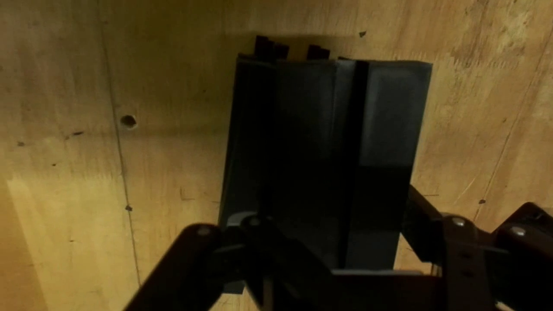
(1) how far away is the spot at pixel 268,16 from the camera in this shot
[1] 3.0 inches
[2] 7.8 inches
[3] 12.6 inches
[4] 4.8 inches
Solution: 2
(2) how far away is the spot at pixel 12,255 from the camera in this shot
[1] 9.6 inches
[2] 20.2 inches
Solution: 1
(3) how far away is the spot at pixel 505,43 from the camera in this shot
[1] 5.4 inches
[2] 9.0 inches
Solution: 2
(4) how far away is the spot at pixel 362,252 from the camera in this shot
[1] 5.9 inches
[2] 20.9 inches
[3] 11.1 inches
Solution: 1
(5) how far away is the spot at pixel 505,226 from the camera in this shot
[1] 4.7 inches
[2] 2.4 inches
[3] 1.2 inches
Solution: 1
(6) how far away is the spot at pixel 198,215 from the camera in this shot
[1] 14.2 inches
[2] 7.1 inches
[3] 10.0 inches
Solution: 3
